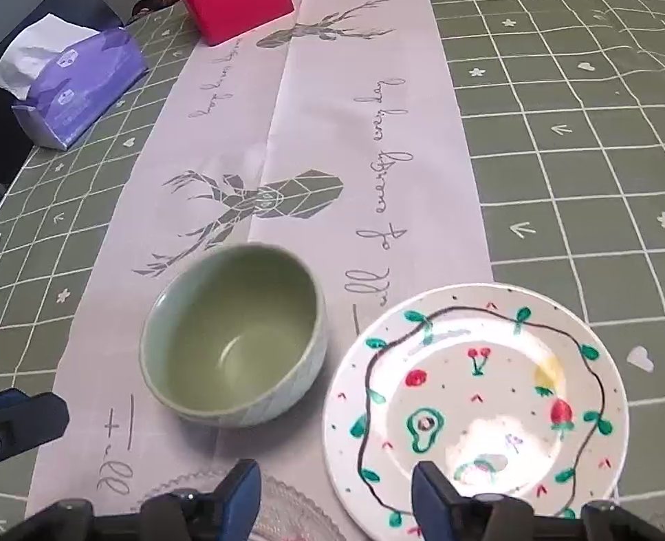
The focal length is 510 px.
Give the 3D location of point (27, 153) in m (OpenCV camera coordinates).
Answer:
(-0.413, -0.175, 0.606)

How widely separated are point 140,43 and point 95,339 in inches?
21.39

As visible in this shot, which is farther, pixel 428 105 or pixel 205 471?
pixel 428 105

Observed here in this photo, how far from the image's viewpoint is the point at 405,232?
32.7 cm

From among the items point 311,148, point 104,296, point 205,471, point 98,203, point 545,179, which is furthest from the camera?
point 98,203

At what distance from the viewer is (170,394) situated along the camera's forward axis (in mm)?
248

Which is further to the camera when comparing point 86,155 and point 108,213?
point 86,155

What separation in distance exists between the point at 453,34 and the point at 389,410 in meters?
0.40

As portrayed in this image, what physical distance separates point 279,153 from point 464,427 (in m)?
0.27

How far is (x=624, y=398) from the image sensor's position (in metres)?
0.21

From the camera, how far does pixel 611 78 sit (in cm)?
38.2

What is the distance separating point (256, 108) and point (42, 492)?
0.37 meters

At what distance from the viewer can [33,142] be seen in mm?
584

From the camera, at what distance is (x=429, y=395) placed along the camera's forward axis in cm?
25.0

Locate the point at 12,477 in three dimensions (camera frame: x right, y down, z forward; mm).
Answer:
(-228, 136, 291)

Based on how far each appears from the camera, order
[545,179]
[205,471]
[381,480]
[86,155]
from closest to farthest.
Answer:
1. [381,480]
2. [205,471]
3. [545,179]
4. [86,155]

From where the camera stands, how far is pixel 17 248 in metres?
0.45

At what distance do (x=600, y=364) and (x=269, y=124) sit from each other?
0.33 metres

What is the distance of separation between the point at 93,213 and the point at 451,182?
31.7 centimetres

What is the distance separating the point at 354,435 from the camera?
0.802 ft

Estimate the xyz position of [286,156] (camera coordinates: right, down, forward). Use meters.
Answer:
(-0.037, -0.092, 0.408)

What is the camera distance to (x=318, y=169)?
1.269ft

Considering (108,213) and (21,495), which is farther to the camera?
(108,213)
